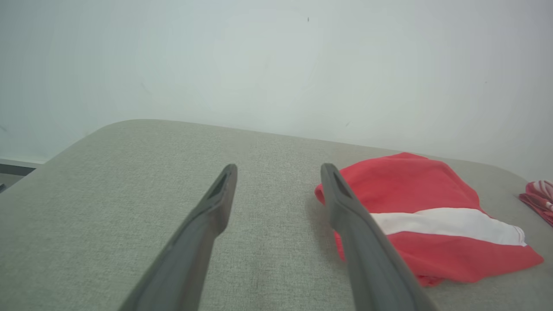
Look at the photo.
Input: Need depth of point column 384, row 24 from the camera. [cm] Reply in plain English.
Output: Approximately 51.3 centimetres.
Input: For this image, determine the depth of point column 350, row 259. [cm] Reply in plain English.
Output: It's about 7.1 centimetres away.
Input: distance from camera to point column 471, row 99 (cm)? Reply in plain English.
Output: Somewhere near 62.1 centimetres.
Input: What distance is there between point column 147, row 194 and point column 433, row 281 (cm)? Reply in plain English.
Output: It's about 33.7 centimetres.
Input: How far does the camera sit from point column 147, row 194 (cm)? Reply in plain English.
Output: Around 25.9 centimetres.
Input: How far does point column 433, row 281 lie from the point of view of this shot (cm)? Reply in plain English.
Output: It's roughly 20.8 centimetres from the lens.
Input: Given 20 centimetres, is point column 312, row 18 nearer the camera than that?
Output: no
